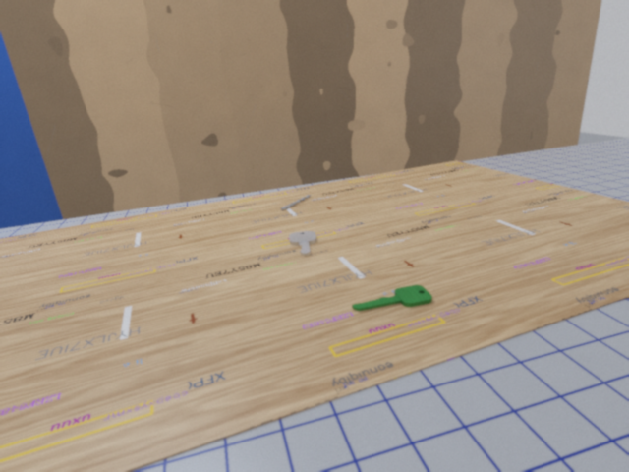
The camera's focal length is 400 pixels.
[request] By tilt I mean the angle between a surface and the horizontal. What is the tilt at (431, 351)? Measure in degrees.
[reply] 0 deg.
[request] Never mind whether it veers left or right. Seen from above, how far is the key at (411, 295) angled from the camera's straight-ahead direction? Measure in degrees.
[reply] 79 deg.
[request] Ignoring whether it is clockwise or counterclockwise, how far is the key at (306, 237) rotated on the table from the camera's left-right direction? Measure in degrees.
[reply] 85 deg.
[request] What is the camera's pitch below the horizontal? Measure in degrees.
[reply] 22 deg.
